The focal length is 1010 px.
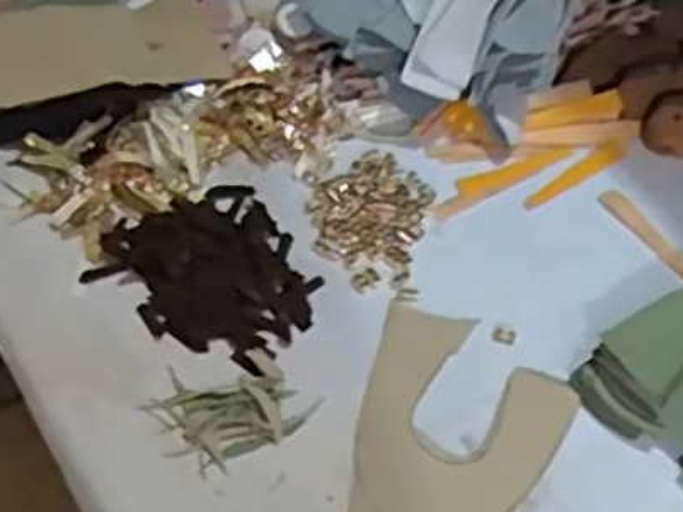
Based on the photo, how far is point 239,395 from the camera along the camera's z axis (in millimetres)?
746

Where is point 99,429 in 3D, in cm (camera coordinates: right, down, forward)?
(-17.7, 12.7, 72.8)

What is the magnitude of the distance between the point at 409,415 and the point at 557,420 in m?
0.11

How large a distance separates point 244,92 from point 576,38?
32.1cm

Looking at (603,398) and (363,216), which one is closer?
(603,398)

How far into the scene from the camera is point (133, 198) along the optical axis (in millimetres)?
837

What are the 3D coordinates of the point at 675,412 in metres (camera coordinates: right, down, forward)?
(0.249, 0.118, 0.769)

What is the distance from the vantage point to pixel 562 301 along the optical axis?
84.5cm

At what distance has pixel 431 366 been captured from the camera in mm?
785

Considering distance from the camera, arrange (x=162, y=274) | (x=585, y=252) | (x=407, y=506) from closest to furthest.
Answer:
(x=407, y=506)
(x=162, y=274)
(x=585, y=252)

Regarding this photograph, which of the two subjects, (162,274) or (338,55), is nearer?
(162,274)

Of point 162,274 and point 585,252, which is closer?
point 162,274

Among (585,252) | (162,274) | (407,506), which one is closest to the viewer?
(407,506)

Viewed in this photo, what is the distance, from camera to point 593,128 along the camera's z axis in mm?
941

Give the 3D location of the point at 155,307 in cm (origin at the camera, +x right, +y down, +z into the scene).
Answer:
(-14.6, 4.0, 78.3)

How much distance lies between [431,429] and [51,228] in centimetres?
34.7

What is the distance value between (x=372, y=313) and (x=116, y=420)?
0.22m

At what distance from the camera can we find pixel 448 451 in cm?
74.4

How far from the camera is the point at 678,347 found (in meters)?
0.78

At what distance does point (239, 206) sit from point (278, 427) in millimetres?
213

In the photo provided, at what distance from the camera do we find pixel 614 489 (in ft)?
2.43

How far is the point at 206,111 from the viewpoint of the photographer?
2.992 feet

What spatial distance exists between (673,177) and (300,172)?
33.5 centimetres
